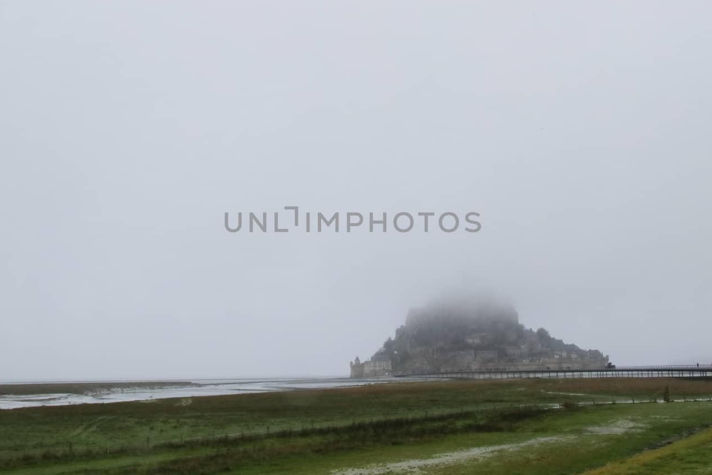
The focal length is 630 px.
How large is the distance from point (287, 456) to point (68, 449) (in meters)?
15.5

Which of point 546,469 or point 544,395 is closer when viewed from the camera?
point 546,469

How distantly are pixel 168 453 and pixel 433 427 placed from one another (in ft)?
58.2

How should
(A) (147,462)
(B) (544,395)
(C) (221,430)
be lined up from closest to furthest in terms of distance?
(A) (147,462), (C) (221,430), (B) (544,395)

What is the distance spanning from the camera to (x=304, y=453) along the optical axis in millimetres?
34596

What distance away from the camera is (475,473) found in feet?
89.9

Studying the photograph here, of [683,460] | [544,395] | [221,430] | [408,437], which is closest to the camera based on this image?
[683,460]

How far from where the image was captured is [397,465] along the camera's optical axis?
2995 centimetres

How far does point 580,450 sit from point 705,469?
1398 centimetres

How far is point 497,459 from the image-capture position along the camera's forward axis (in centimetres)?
3049

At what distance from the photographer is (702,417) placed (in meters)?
44.3

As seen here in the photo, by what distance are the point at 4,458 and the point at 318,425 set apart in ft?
72.0

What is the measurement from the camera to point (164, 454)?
118 feet

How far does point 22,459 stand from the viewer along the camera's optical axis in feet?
113

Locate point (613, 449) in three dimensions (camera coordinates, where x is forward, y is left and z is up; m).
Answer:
(32.89, -13.22, -10.86)

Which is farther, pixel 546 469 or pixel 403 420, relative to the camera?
pixel 403 420

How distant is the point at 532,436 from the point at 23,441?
34.8 metres

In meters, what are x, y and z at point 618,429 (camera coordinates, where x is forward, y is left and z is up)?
(39.76, -16.27, -11.90)

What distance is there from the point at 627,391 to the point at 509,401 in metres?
21.6

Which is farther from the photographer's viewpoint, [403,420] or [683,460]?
[403,420]

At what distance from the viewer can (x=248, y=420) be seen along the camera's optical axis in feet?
182

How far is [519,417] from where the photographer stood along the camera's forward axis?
4835 cm

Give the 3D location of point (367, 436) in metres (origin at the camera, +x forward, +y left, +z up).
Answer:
(40.53, -0.74, -12.62)
